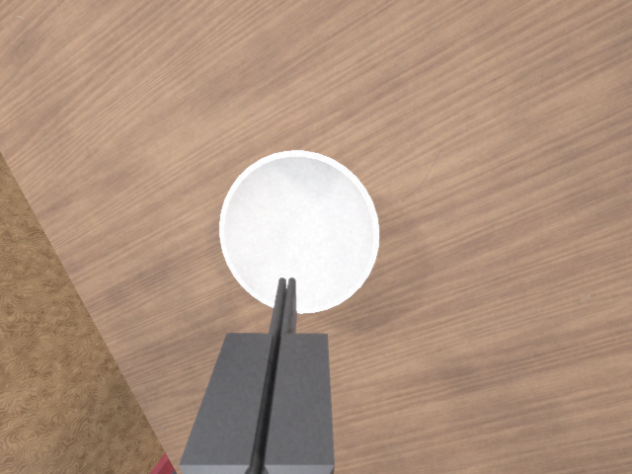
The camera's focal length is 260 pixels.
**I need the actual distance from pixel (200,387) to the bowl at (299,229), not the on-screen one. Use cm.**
~16.9 centimetres

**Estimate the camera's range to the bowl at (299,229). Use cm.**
~18.2 centimetres

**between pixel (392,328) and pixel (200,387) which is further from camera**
pixel (200,387)

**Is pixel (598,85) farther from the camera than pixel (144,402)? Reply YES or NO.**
NO

